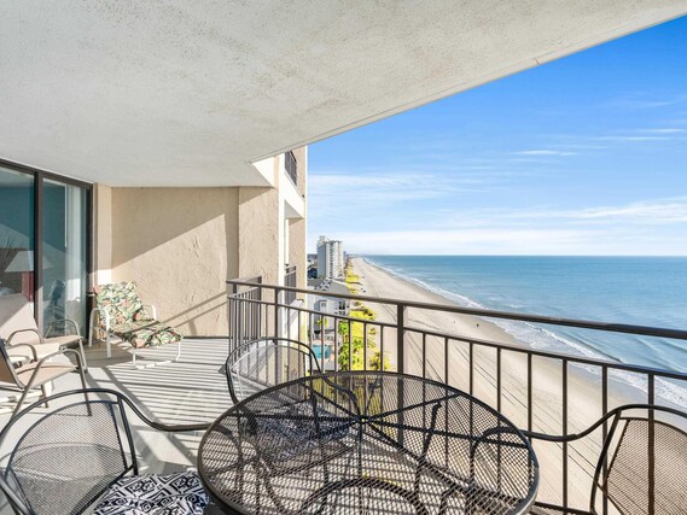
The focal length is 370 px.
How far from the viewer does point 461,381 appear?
1137 centimetres

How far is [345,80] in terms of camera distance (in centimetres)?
227

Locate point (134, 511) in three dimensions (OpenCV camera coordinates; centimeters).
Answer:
(-65, 80, 113)

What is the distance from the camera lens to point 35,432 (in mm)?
1159

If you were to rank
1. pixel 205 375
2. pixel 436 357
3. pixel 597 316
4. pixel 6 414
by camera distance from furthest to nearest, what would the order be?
pixel 597 316, pixel 436 357, pixel 205 375, pixel 6 414

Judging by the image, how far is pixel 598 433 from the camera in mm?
7422

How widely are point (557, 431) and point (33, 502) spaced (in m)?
9.67

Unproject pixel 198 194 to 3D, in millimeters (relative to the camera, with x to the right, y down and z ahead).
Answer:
(-2241, -968, 5603)

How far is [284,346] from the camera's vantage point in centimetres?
226

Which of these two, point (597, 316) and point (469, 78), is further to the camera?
point (597, 316)

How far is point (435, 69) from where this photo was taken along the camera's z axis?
2.17m

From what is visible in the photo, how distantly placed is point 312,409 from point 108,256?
211 inches

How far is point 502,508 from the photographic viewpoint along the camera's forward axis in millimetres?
956

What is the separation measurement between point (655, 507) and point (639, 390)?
12.8m

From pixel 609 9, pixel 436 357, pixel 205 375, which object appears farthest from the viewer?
pixel 436 357

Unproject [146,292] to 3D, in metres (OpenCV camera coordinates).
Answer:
(-3.05, 0.54, 5.60)

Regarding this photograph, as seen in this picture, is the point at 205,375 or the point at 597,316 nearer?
the point at 205,375

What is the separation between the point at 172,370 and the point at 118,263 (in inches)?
101

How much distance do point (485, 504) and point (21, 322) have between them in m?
4.40

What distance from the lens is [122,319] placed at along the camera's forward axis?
488 cm

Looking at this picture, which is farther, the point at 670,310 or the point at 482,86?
the point at 670,310

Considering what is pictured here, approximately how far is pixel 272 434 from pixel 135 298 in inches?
186

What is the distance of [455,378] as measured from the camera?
11883mm
